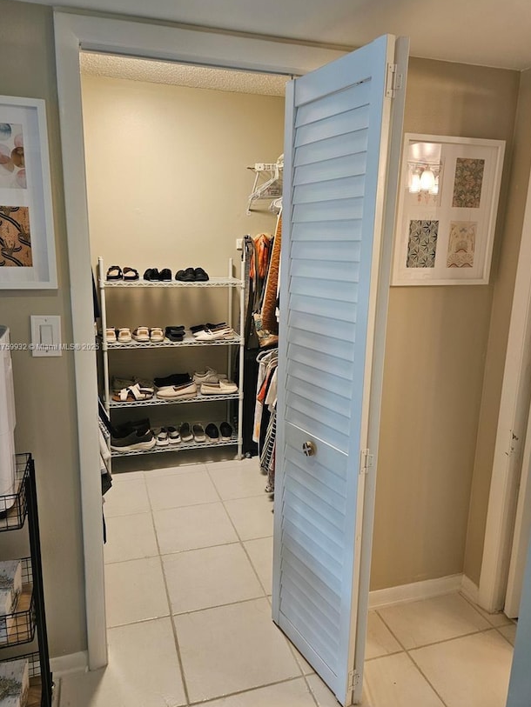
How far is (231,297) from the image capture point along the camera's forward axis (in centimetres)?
382

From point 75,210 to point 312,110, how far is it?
829 millimetres

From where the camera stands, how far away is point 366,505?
1.59 m

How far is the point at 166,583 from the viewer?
2.35 metres

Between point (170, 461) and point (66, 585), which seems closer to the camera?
point (66, 585)

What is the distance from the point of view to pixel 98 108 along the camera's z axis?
3.30m

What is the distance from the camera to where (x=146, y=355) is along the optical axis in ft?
12.2

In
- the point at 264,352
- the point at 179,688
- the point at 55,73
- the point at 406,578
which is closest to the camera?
the point at 55,73

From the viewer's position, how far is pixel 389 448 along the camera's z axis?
2094 mm

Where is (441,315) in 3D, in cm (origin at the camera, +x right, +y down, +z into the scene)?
(72, -16, 204)

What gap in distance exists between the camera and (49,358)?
1644 mm

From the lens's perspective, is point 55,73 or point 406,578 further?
point 406,578

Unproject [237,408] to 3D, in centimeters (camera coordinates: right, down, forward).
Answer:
(-22, 43, 391)

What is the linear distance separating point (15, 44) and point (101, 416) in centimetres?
142

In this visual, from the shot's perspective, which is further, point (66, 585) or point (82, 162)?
point (66, 585)

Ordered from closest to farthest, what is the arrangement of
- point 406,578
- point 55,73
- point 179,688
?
point 55,73
point 179,688
point 406,578

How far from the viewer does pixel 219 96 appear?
3.53 meters

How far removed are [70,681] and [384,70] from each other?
2.28 m

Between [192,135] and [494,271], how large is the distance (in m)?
2.40

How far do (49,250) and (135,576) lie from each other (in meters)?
1.63

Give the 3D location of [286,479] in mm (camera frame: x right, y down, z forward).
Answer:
(83, 492, 1945)

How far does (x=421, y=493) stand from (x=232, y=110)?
290 centimetres

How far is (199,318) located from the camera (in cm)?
380
